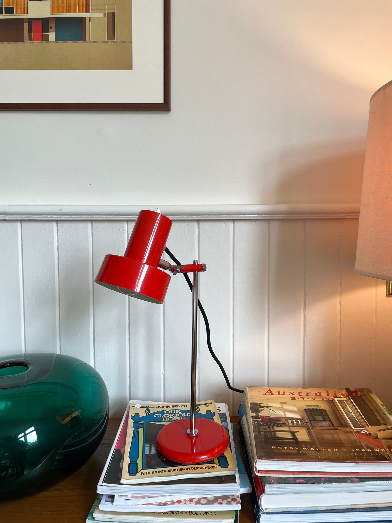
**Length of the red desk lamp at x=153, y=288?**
38.7 centimetres.

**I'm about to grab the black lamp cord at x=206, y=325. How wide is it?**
0.6 centimetres.

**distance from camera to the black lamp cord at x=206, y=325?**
86.0 centimetres.

